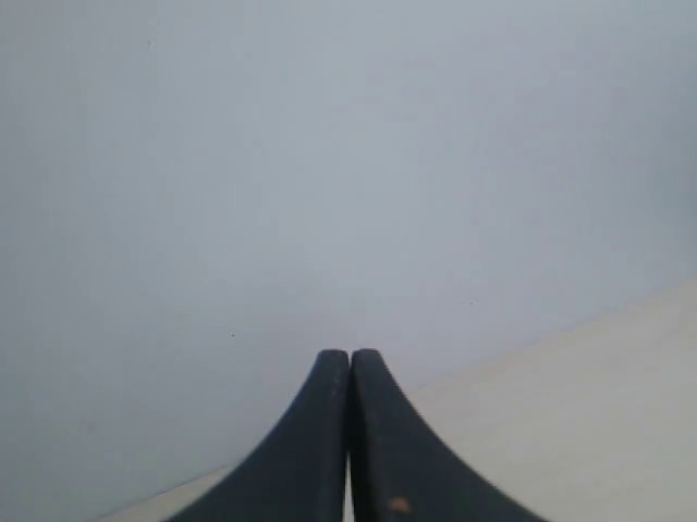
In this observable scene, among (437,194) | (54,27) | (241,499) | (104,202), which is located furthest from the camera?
(437,194)

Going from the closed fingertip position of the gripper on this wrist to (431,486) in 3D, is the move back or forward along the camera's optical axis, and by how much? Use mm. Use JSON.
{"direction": "back", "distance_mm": 52}

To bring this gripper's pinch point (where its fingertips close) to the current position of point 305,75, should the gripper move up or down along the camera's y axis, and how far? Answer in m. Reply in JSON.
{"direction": "up", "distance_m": 0.202}

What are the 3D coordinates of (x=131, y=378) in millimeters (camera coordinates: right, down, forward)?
(-247, 159, 619)

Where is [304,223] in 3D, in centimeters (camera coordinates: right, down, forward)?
(-4.7, -1.9, 59.7)

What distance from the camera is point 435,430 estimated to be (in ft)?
1.982

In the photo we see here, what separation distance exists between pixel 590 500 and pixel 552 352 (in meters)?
0.256

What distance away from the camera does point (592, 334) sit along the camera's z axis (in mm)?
673

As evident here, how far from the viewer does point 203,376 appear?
0.631 meters

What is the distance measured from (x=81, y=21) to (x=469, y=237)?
1.518 feet

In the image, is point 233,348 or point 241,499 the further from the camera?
point 233,348

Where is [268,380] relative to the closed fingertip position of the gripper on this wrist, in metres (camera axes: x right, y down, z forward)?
(-0.093, 0.135, 0.521)

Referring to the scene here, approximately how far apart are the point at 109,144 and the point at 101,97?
4.5 cm

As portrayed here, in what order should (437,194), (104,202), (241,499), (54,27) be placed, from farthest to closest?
(437,194) > (104,202) > (54,27) > (241,499)

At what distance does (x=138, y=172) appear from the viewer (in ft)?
1.823

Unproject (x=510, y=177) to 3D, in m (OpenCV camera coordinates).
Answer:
(0.191, -0.073, 0.628)

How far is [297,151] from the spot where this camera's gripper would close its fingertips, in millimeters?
475

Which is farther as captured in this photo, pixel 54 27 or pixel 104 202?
pixel 104 202

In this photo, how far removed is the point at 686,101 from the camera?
63.3cm

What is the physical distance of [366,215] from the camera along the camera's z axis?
607 mm

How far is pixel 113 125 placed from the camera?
1.767 ft

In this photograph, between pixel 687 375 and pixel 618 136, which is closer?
pixel 687 375

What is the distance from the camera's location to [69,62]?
0.514 m

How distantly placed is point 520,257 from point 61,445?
58.6 cm

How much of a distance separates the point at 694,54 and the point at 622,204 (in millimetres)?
184

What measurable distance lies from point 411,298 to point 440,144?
18.6 cm

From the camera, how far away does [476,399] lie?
2.081ft
